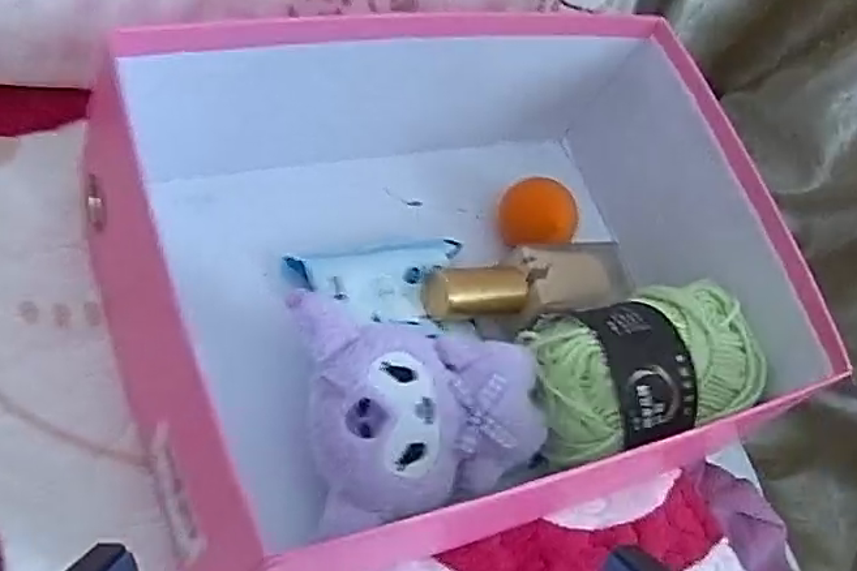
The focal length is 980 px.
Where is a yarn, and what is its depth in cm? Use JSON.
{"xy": [578, 398], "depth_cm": 40.5}
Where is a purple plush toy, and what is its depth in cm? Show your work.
Location: (418, 421)
Edges: (309, 415), (532, 384)
Span in pixels = √((532 − 309)² + (415 − 384)²) = 225 px
Physical span ≈ 9.5 cm
Distance from the camera = focal length × physical span / span in pixels = 980 × 9.5 / 225 = 41.4 cm
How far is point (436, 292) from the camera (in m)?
0.441
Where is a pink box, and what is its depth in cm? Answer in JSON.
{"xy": [244, 145], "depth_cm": 45.0}
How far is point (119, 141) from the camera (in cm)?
34.0
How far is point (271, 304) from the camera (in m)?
0.443
